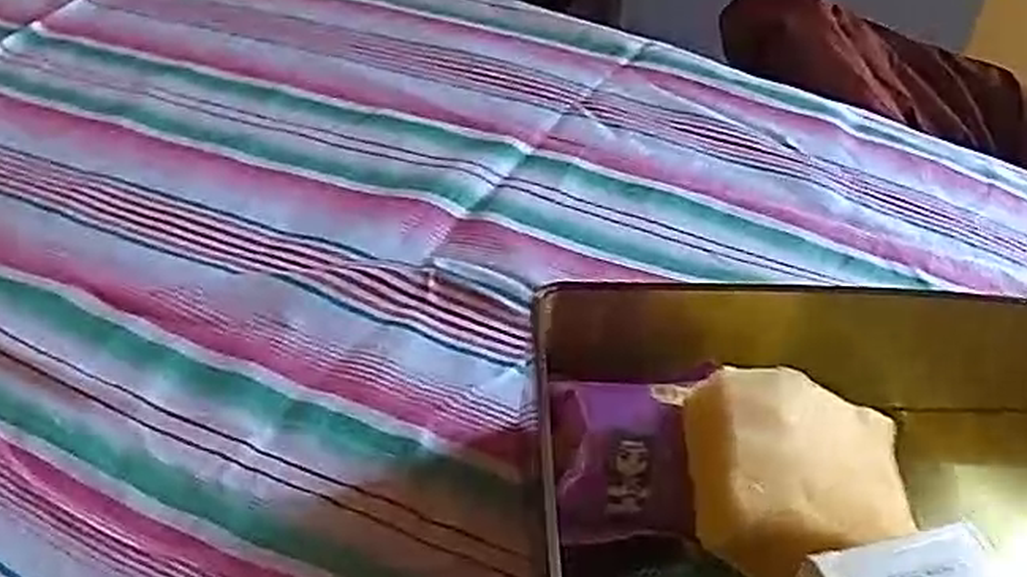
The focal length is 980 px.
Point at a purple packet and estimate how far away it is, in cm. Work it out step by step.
Location: (622, 456)
Edge pixels: (625, 383), (631, 536)
Size in the image = sqrt((631 - 625)^2 + (536 - 383)^2) = 153 px
Real size ≈ 4.3 cm
Depth = focal length * real size / size in the image = 980 * 4.3 / 153 = 27.5 cm
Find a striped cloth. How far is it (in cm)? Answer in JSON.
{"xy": [49, 328], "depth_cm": 30.4}
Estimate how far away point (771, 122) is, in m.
0.472
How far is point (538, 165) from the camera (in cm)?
41.4
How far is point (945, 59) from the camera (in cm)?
59.8
